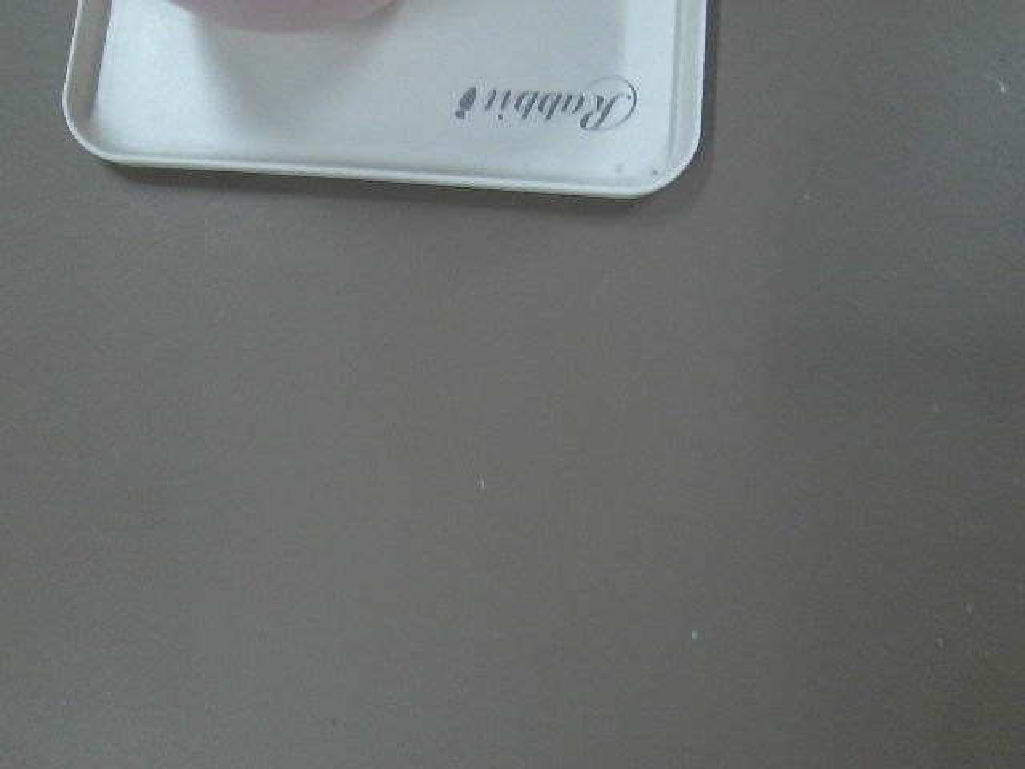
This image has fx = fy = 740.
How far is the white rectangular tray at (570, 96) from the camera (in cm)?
36.0
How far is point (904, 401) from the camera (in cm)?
34.2
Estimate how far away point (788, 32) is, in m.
0.365
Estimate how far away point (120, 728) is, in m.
0.335
